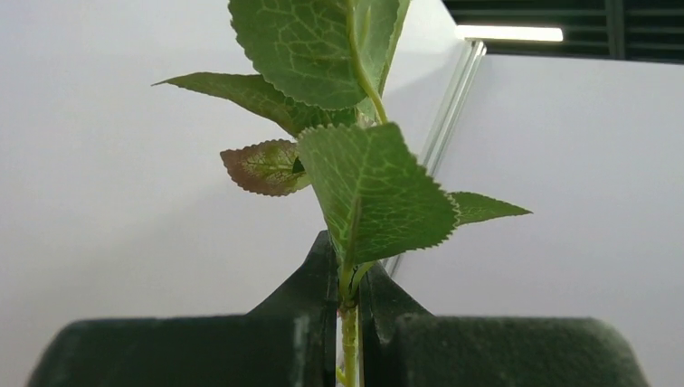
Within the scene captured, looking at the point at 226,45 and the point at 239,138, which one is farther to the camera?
the point at 239,138

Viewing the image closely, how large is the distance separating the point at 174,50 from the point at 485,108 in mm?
538

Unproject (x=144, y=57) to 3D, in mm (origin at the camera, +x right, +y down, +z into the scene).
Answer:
(-184, -127, 370)

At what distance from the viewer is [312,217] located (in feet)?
1.863

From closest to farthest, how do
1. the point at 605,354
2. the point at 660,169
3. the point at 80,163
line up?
the point at 605,354
the point at 80,163
the point at 660,169

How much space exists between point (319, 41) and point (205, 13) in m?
0.380

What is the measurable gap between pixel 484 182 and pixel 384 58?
2.051 ft

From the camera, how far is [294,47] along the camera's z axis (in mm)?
83

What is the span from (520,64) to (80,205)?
70.1 centimetres

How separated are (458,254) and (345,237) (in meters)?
0.620

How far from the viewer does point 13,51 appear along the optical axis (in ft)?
0.998

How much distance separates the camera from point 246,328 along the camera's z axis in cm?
3.4

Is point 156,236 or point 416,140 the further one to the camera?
point 416,140

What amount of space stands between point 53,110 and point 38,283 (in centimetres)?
14.8

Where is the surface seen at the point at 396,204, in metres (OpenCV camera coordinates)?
(0.010, 0.002, 0.073)

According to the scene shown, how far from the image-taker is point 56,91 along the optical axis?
0.327 metres

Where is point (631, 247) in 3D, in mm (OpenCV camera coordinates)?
(402, 74, 520)

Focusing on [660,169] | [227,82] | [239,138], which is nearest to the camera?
[227,82]

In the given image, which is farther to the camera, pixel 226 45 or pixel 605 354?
pixel 226 45

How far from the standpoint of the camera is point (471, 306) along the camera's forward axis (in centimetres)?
62.8

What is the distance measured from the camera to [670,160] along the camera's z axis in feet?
1.715

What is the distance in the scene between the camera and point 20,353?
1.120 ft

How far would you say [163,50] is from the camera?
0.381 meters
